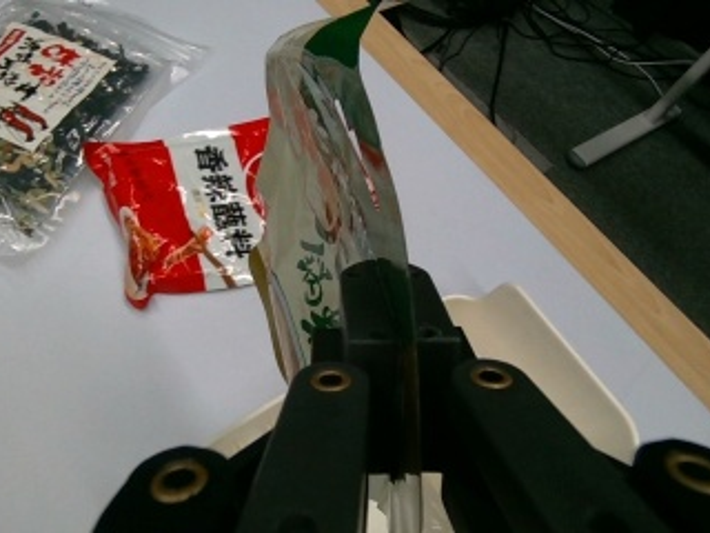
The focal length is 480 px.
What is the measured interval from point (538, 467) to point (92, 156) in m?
0.414

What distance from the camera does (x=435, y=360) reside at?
3.03 inches

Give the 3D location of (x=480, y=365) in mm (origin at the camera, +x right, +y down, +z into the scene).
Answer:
(19, 15, 74)

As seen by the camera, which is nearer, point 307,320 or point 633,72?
point 307,320

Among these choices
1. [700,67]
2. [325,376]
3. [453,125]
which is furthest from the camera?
[700,67]

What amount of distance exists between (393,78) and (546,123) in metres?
1.175

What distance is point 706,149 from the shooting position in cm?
160.5

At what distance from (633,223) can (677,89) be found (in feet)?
1.433

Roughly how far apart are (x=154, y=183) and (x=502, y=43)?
1616 mm

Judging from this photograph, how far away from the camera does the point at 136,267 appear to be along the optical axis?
343 mm

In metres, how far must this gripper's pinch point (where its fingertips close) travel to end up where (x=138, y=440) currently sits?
0.268

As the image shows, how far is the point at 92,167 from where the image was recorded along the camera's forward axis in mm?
378

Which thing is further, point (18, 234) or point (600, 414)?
point (18, 234)

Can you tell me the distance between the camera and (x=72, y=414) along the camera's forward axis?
308 millimetres

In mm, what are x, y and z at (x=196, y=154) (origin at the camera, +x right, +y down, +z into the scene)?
(-136, -96, 407)

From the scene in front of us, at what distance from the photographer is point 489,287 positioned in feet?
1.363

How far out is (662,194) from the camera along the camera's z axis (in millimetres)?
1477

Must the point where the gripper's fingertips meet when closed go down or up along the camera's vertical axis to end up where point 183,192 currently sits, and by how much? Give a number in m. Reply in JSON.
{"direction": "up", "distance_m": 0.067}

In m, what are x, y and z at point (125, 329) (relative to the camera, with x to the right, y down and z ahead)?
(-0.165, 0.045, 0.339)

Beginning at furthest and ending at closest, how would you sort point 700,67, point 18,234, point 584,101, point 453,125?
point 584,101
point 700,67
point 453,125
point 18,234

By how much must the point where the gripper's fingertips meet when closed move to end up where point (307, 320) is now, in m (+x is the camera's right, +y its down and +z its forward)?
(-0.021, 0.012, 0.048)

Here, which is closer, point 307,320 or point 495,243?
point 307,320

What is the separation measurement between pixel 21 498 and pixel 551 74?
1.790 m

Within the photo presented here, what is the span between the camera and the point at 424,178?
45.6 centimetres

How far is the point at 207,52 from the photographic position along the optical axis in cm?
47.5

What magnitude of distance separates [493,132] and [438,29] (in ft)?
4.230

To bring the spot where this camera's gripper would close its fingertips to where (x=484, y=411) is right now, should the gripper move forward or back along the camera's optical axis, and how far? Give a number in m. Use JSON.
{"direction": "back", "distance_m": 0.049}
